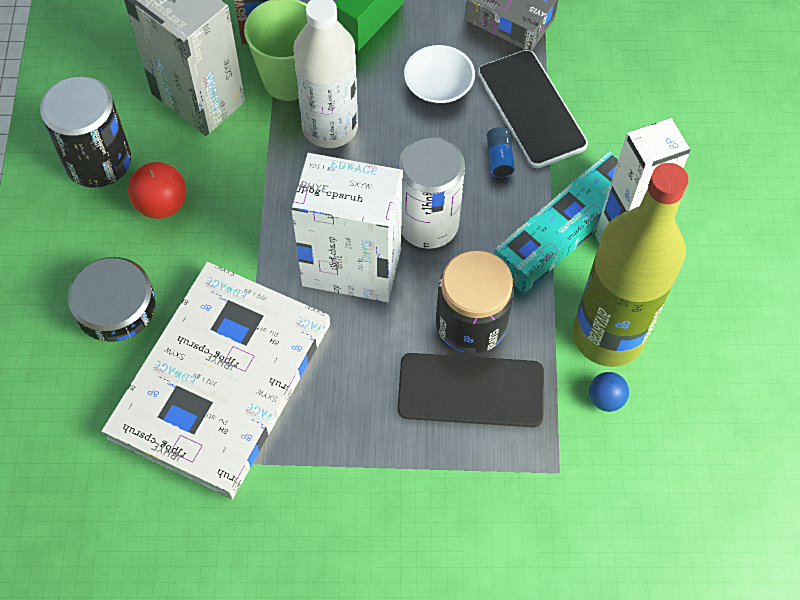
I need to know if the jar at (474, 301) is closer than 90 in to the camera.
Yes

Tell me the distance from the viewpoint to the phone at (532, 109).
53.7 in

How far does the camera sit from the can at (431, 191)?
46.6 in

Need depth of the book at (217, 379) from the camera.
47.1 in

Pixel (285, 596) and pixel (118, 29): which is further from the camera?
Pixel (118, 29)

i need the depth for pixel (249, 462)
46.0 in

